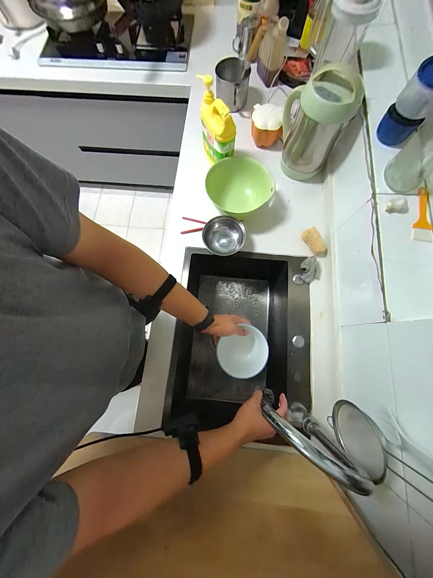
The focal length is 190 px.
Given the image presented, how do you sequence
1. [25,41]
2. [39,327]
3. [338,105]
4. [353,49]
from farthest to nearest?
1. [25,41]
2. [353,49]
3. [338,105]
4. [39,327]

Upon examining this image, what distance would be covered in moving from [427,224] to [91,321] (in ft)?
2.435

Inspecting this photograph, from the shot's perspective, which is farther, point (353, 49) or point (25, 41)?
point (25, 41)

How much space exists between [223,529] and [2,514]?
1.169 feet

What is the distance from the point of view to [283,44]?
81.3 centimetres

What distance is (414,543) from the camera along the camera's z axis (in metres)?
0.331

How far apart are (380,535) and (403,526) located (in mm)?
79

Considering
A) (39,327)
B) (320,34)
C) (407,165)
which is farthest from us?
(320,34)

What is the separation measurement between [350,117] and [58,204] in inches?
29.95

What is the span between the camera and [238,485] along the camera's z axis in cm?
43.7

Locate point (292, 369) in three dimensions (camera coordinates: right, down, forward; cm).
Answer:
(24.3, 25.9, 62.4)

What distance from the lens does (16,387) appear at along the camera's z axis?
0.209m

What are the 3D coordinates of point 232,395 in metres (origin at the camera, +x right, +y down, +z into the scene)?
(0.062, 0.426, 0.775)

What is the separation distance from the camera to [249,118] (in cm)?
83.3

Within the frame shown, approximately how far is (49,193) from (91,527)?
43.4 cm

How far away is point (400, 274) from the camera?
1.603ft

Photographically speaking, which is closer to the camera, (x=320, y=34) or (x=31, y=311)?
(x=31, y=311)

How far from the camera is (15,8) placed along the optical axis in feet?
2.756

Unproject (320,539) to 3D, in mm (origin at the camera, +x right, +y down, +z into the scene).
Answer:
(183, 443, 344)

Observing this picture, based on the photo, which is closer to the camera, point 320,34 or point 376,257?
point 376,257

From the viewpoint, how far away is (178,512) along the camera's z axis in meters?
0.384

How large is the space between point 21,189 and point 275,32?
1.147 m

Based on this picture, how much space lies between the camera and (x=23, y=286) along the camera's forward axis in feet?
0.659
